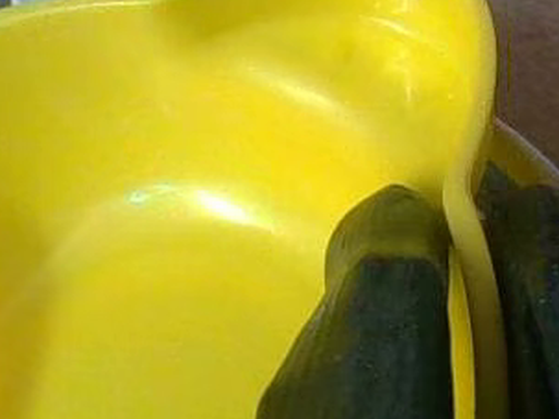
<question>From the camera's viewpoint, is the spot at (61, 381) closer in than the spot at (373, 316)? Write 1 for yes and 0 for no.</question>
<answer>0</answer>
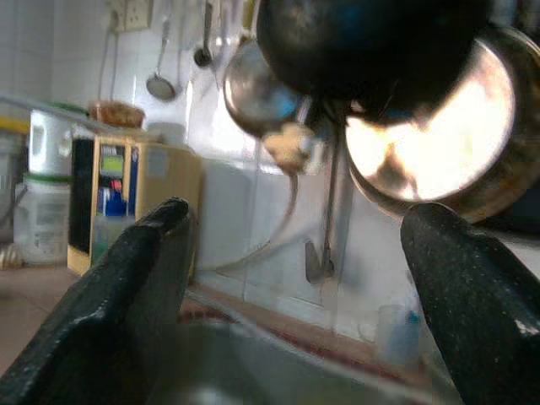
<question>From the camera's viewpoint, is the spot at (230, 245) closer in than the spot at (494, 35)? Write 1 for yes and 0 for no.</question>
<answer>0</answer>
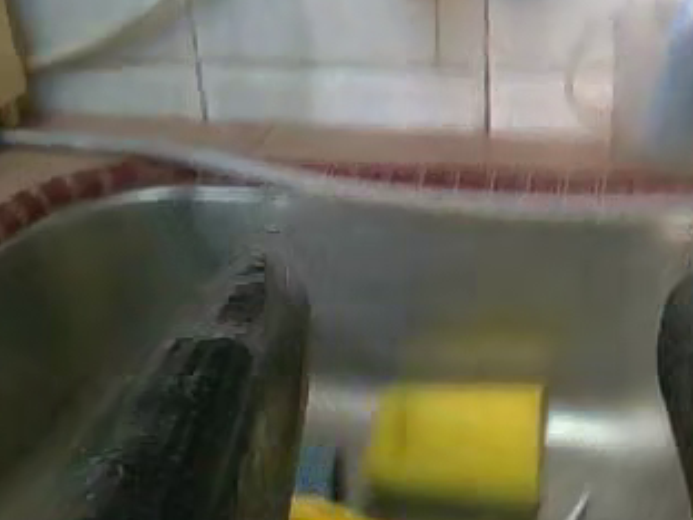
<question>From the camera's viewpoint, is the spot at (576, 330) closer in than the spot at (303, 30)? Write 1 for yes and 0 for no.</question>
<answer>1</answer>
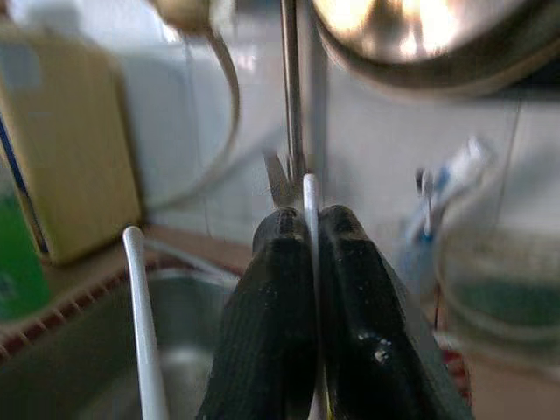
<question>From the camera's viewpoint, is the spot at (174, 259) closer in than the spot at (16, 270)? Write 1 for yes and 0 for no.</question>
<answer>0</answer>
